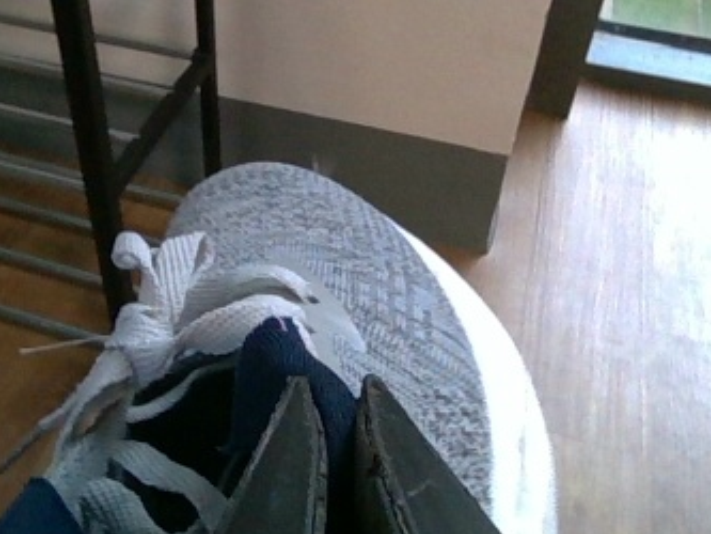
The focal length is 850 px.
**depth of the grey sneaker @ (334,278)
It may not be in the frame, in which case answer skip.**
about 15.5 cm

